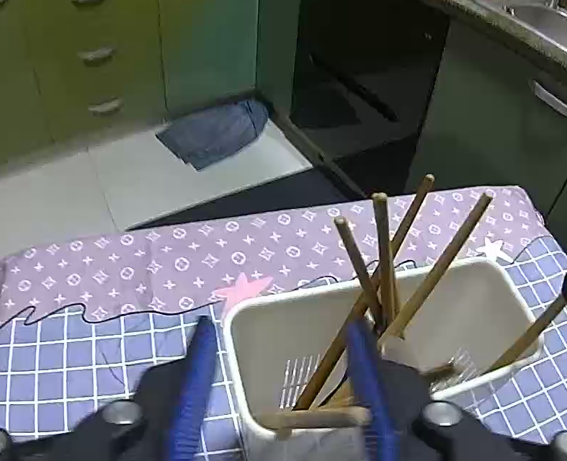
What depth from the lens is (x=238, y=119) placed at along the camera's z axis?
6.008 ft

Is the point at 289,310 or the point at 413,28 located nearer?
the point at 289,310

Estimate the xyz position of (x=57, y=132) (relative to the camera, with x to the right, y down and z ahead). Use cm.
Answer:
(-86.9, -37.2, 152.0)

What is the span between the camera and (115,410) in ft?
0.26

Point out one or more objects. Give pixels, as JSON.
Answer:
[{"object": "white utensil caddy", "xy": [305, 451]}]

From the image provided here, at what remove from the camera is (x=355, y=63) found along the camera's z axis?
4.056 ft

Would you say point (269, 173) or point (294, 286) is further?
point (269, 173)

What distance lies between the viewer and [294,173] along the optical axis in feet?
5.44

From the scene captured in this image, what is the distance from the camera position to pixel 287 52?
153.8 centimetres

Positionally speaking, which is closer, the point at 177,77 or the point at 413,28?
the point at 413,28

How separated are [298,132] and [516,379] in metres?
1.47

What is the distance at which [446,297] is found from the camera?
0.23 meters

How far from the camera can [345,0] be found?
114.9 centimetres

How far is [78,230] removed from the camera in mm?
1392

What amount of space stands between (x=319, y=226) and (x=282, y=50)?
4.271 feet

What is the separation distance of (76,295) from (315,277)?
222 mm

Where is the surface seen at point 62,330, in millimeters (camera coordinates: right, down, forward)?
(-192, 88, 346)

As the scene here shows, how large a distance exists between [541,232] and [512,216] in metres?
0.04
